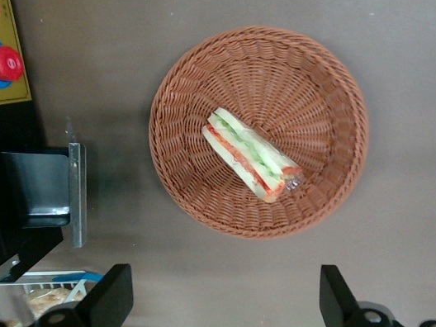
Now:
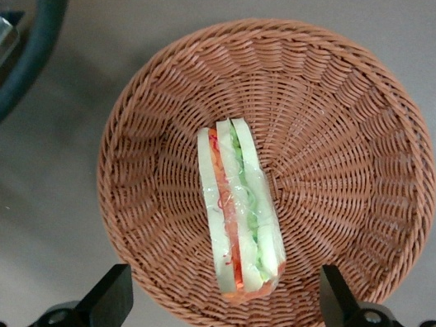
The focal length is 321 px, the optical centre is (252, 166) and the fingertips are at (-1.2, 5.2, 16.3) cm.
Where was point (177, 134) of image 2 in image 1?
[192, 140]
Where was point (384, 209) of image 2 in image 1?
[340, 127]
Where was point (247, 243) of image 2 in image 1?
[259, 168]
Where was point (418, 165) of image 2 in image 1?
[348, 91]
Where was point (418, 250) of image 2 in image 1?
[364, 145]
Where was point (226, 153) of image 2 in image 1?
[222, 131]
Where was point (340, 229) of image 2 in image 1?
[318, 148]
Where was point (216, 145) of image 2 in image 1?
[215, 131]
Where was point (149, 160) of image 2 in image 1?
[188, 164]
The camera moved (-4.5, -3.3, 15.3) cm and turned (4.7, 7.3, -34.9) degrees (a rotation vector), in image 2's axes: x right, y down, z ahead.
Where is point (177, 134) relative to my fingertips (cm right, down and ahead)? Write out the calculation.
Match in image 1: (192, 140)
Lens distortion: small
Without the rotation = (192, 140) rotated by (-4.7, -7.3, 34.9) degrees = (170, 122)
Disparity in y = 122 - 134 = -12 px
Pixels from centre = 122 - 166 = -44 px
Depth = (focal length * move down - pixels from centre * move ahead) / disparity = (321 * (-3.3) - (-44) * 15.3) / (-12) = (-1059.3 - (-673.2)) / (-12) = -386.1 / (-12) = 32.2 cm
Right of the camera = (x - centre x) * depth / focal length = (177 - 252) * 32.2 / 321 = -7.5 cm
Down from the camera = (y - centre y) * depth / focal length = (134 - 166) * 32.2 / 321 = -3.2 cm
Offset = (right, down, depth) - fingertips = (-7.5, -3.2, 32.2) - (-1.2, 5.2, 16.3) = (-6.3, -8.4, 15.9) cm
Between the fingers? no
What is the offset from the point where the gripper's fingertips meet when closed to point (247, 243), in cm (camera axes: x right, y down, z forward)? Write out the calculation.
Match in image 1: (259, 168)
Lens distortion: small
Without the rotation = (259, 168) rotated by (-4.7, -7.3, 34.9) degrees = (210, 184)
Disparity in y = 184 - 243 = -59 px
Pixels from centre = 184 - 166 = 18 px
Depth = (focal length * move down - pixels from centre * move ahead) / disparity = (321 * (-3.3) - 18 * 15.3) / (-59) = (-1059.3 - 275.4) / (-59) = -1334.7 / (-59) = 22.6 cm
Right of the camera = (x - centre x) * depth / focal length = (247 - 252) * 22.6 / 321 = -0.4 cm
Down from the camera = (y - centre y) * depth / focal length = (243 - 166) * 22.6 / 321 = 5.4 cm
Offset = (right, down, depth) - fingertips = (-0.4, 5.4, 22.6) - (-1.2, 5.2, 16.3) = (0.8, 0.2, 6.3) cm
Between the fingers? no
